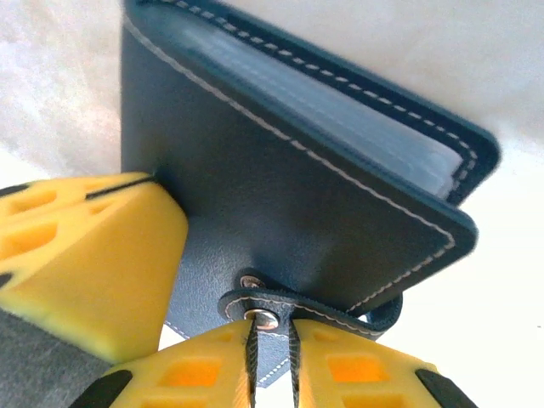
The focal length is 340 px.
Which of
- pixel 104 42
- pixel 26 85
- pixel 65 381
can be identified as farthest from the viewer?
pixel 26 85

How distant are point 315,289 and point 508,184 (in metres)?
0.05

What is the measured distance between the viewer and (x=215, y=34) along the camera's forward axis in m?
0.06

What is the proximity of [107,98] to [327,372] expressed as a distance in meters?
0.09

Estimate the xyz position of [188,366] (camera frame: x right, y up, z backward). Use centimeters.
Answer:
(-1.8, -3.4, -7.0)

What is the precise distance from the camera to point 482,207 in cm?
7.0

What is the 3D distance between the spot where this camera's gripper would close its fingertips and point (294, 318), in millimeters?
9

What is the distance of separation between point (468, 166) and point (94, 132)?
10.2cm

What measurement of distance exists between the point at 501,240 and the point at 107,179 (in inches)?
3.64

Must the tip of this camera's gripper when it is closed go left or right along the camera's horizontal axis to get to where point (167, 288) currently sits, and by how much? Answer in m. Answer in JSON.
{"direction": "left", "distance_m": 0.025}

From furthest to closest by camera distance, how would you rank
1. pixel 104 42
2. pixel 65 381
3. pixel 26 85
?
pixel 26 85 → pixel 104 42 → pixel 65 381

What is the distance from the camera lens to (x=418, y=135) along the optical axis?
63 millimetres

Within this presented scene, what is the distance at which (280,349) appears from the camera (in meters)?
0.10

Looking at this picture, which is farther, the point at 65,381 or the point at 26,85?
the point at 26,85

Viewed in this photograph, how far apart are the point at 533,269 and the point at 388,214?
0.04 metres

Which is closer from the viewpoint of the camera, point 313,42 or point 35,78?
point 313,42

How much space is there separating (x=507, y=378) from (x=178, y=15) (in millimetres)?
129

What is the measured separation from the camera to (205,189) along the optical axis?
0.08m

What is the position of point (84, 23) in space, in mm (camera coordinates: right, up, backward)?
(-45, 45, -80)

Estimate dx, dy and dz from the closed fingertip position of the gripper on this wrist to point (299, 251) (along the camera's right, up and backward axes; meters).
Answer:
(0.006, 0.026, 0.018)

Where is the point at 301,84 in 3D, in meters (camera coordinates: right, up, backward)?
(0.006, 0.024, -0.065)

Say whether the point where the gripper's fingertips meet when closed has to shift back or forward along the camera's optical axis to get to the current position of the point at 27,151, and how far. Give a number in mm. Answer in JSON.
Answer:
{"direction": "forward", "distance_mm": 31}

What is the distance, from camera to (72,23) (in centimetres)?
8.1

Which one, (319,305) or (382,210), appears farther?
(319,305)

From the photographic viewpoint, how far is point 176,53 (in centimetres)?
6.0

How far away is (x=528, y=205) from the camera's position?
66 mm

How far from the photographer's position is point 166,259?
7.7 cm
